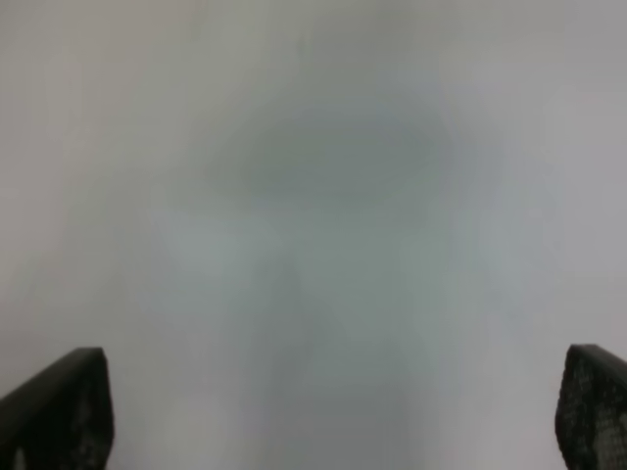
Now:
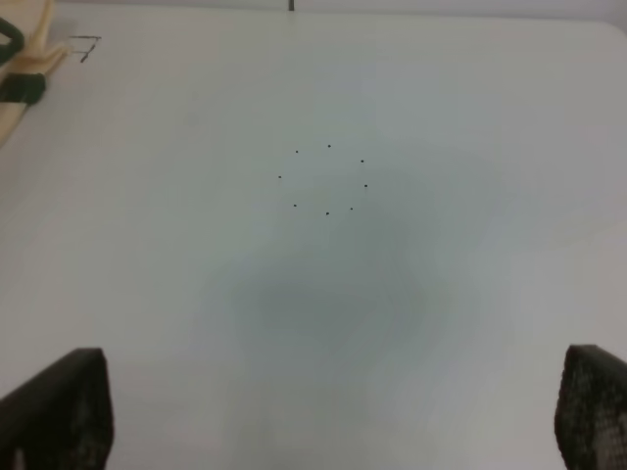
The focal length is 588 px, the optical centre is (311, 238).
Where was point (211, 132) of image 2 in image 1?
out of view
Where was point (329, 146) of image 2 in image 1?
out of view
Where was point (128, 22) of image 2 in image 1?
out of view
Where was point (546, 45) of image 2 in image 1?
out of view
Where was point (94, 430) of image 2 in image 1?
on the gripper
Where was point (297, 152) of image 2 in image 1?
out of view
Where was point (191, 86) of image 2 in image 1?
out of view
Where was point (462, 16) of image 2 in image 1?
out of view
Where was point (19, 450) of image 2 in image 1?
on the gripper
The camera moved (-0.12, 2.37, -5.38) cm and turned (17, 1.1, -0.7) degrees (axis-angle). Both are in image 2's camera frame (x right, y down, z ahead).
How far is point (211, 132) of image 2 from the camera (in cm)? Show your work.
In image 1: out of view, so can't triangulate
Estimated depth ≈ 44.9 cm
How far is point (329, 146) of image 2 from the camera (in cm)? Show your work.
In image 1: out of view, so can't triangulate
Estimated depth ≈ 43.7 cm
